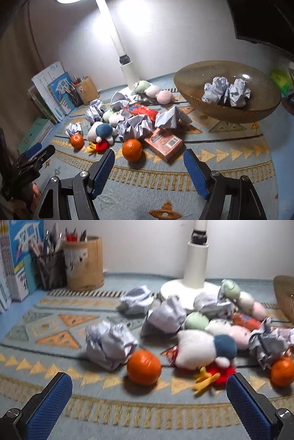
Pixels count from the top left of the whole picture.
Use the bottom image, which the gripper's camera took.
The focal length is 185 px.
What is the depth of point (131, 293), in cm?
31.6
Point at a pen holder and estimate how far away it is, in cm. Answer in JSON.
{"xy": [84, 264], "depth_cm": 37.7}
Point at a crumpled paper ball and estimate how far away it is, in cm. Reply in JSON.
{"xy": [110, 343], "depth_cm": 20.9}
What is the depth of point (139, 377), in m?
0.190
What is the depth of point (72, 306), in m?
0.353
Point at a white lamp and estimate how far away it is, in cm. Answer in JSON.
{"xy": [198, 261], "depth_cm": 37.0}
